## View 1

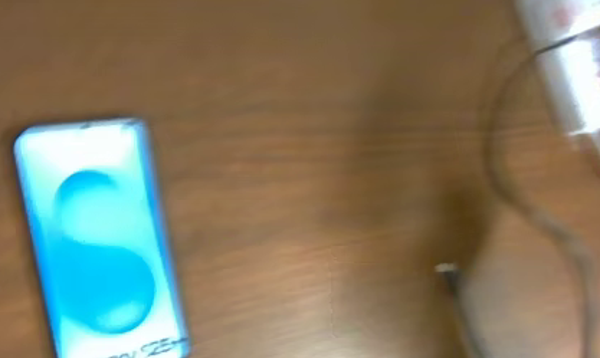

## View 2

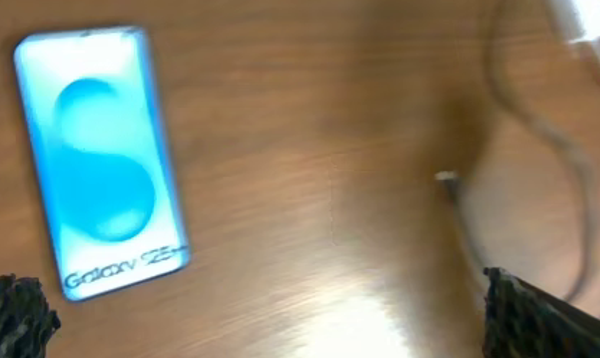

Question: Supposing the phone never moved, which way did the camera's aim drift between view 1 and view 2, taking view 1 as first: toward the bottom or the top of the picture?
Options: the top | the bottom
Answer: the bottom

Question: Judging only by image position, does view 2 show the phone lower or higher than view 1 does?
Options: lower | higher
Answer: higher

